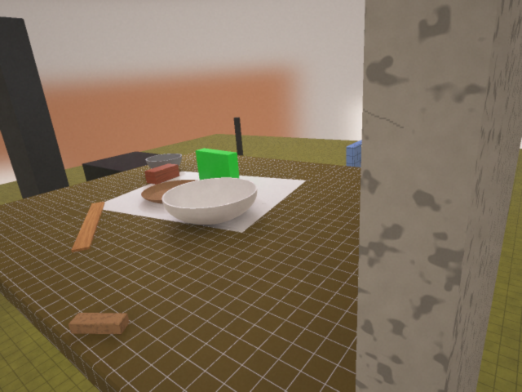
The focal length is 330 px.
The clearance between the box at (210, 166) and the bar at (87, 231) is 20.5 cm.
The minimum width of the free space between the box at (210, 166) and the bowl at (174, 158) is 13.1 cm.
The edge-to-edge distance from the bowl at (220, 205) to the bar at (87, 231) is 11.7 cm.
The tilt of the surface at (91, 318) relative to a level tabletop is 0°.
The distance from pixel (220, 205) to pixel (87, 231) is 23.2 cm.
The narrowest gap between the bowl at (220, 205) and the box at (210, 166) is 6.5 cm.
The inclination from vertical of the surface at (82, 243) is 89°.
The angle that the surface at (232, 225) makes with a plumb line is 90°.
